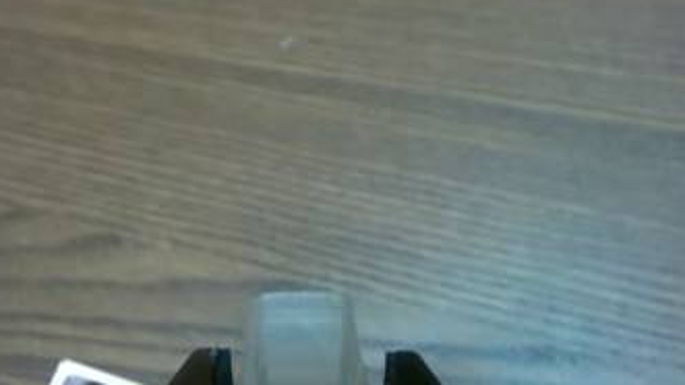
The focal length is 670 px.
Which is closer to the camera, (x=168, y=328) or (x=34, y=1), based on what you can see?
(x=168, y=328)

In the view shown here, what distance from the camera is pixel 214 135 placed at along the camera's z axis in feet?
0.973

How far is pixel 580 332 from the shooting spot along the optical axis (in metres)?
0.251

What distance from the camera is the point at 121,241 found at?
0.283 m

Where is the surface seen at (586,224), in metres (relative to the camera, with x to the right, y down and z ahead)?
(0.093, 0.012, 0.265)

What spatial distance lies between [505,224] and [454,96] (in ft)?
0.198

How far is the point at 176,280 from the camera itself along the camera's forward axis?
274 mm

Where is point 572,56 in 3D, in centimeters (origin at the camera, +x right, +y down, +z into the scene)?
(9.9, -5.9, 29.2)

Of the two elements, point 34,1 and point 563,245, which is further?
point 34,1

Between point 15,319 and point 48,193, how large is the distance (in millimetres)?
56

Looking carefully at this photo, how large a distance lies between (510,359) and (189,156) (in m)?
0.155

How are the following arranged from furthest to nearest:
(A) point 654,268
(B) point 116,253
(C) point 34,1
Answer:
1. (C) point 34,1
2. (B) point 116,253
3. (A) point 654,268

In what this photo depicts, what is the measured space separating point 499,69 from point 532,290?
97 millimetres

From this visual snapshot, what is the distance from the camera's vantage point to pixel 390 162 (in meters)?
0.283

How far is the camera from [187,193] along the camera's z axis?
0.944 ft

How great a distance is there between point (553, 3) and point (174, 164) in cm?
18.4

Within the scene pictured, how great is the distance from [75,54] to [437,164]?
18.5cm

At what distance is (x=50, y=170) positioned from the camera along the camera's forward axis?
29.9 centimetres

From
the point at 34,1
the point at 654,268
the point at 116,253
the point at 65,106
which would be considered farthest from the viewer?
the point at 34,1

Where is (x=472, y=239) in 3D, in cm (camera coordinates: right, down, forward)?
(5.0, 1.8, 26.8)

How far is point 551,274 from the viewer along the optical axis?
10.23 inches

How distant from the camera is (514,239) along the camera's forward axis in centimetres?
26.6

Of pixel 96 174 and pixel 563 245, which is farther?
pixel 96 174
